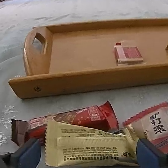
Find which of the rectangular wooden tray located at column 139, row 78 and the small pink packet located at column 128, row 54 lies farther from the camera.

the small pink packet

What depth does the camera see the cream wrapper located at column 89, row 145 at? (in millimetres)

153 millimetres

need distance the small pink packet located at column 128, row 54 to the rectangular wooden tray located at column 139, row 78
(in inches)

2.6 inches

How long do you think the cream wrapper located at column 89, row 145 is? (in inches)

2.4 inches

